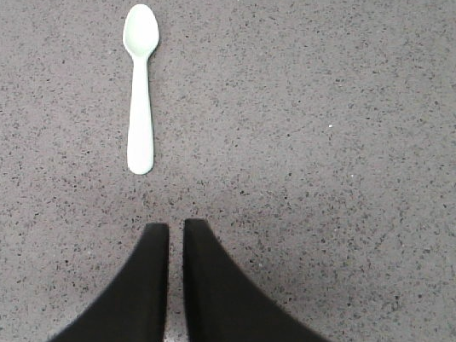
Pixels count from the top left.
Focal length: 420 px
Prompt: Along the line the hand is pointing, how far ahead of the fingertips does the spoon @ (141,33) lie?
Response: About 11.4 inches

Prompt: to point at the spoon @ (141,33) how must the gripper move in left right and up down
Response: Left 1.0 inches; up 0.9 inches

